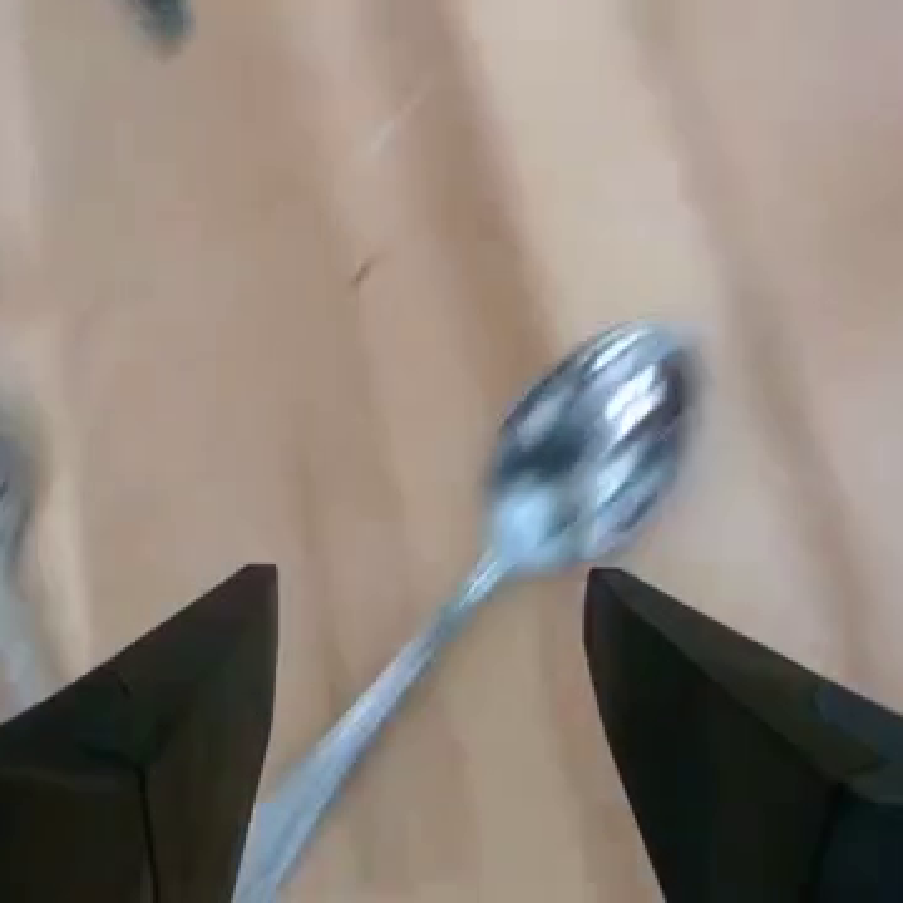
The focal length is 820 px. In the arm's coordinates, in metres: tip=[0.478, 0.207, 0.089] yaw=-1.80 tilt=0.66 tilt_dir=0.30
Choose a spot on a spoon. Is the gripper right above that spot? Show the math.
Spoon: pixel (588, 455)
Going straight down, the gripper lands at: (536, 609)
Gap right in the picture ≈ 0.015 m
Gap up in the picture ≈ 0.032 m
Picture right, in the arm's axes = (cos(yaw), sin(yaw)) = (cos(-1.80), sin(-1.80)) = (-0.227, -0.974)
Picture up, in the arm's axes = (-sin(yaw), cos(yaw)) = (0.974, -0.227)
Move = gap right × picture right + gap up × picture up = 0.015 × (-0.227, -0.974) + 0.032 × (0.974, -0.227) = (0.028, -0.022) m
Goal = tip + move = (0.478, 0.207) + (0.028, -0.022) = (0.506, 0.185) m
Distance to move = √(0.028² + (-0.022)²) = 0.036 m
Lined up (within 0.02 m)? 0.036 ≥ 0.02, so no
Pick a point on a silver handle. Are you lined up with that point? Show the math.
Silver handle: pixel (287, 818)
Going straight down, the gripper lands at: (536, 609)
Gap right in the picture ≈ -0.060 m
Gap up in the picture ≈ -0.050 m
Picture right, in the arm's axes = (cos(yaw), sin(yaw)) = (cos(-1.80), sin(-1.80)) = (-0.227, -0.974)
Picture up, in the arm's axes = (-sin(yaw), cos(yaw)) = (0.974, -0.227)
Move = gap right × picture right + gap up × picture up = -0.060 × (-0.227, -0.974) + (-0.050) × (0.974, -0.227) = (-0.035, 0.070) m
Goal = tip + move = (0.478, 0.207) + (-0.035, 0.070) = (0.443, 0.277) m
Distance to move = √((-0.035)² + 0.070²) = 0.078 m
Lined up (within 0.02 m)? 0.078 ≥ 0.02, so no
